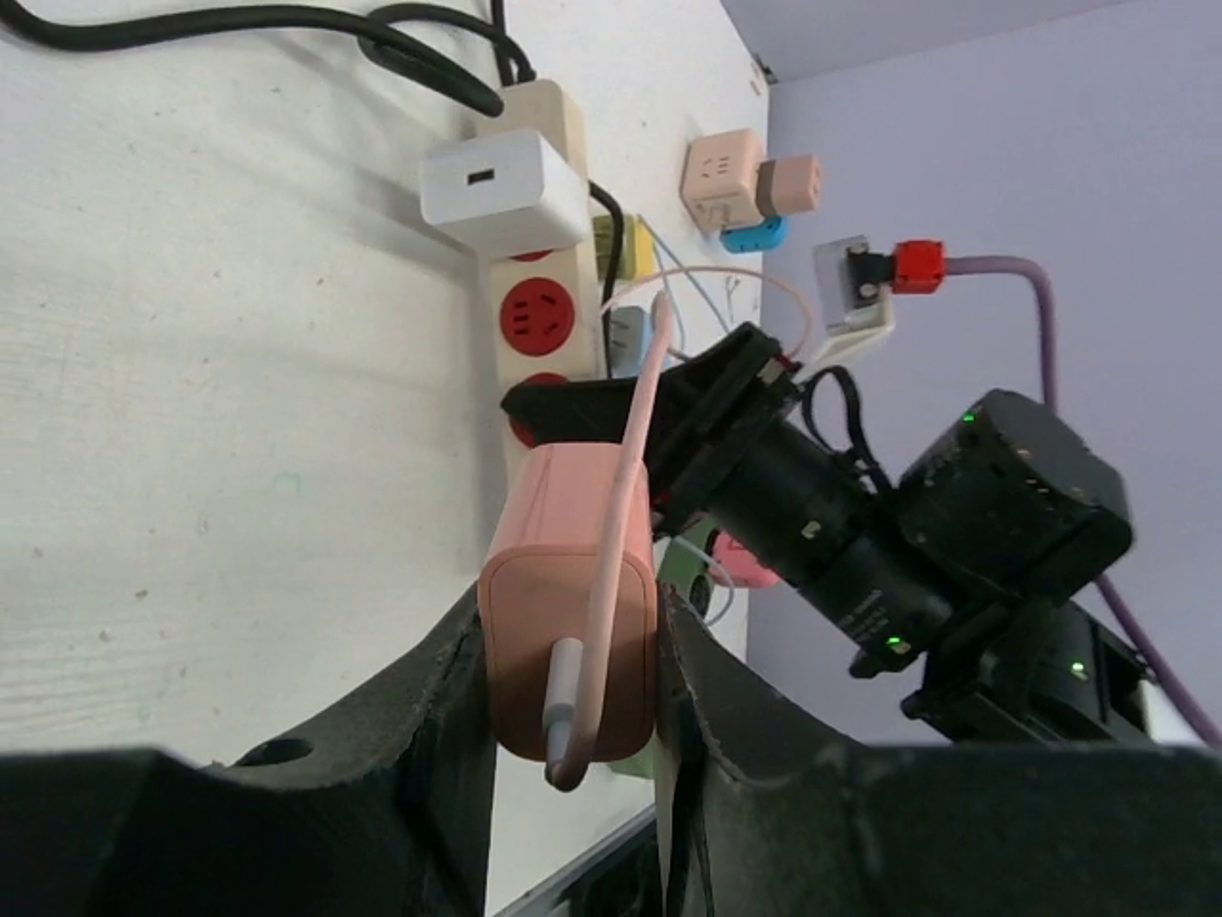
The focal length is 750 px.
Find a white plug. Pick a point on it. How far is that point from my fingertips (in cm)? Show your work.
Where the fingertips would meet: pixel (582, 587), depth ~ 14.8 cm
White plug: pixel (499, 191), depth ~ 28.7 cm
Ahead = object depth - fingertip depth = 28.7 - 14.8 = 13.9 cm
Right of the fingertips ~ -4.0 cm
Down from the fingertips ~ -13.0 cm
Distance = sqrt(ahead**2 + right**2 + down**2) = sqrt(13.9**2 + (-4.0)**2 + (-13.0)**2) = 19.4 cm
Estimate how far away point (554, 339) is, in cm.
34.3
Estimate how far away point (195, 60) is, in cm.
25.0
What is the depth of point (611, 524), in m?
0.116
